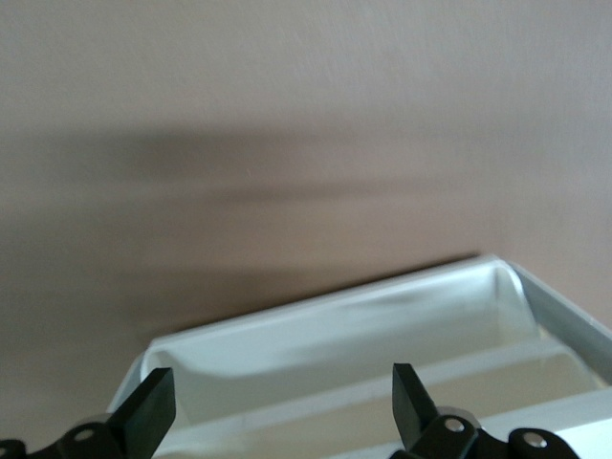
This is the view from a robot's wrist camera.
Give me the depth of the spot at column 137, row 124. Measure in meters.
Roughly 0.217m from the viewpoint.
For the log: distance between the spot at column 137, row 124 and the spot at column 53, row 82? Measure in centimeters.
Best guess: 4.8cm.
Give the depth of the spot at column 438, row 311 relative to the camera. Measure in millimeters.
It's 260mm away.
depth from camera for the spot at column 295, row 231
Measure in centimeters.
It's about 25.1cm away.
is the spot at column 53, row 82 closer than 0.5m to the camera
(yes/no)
Yes
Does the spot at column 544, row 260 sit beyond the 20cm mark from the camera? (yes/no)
Yes
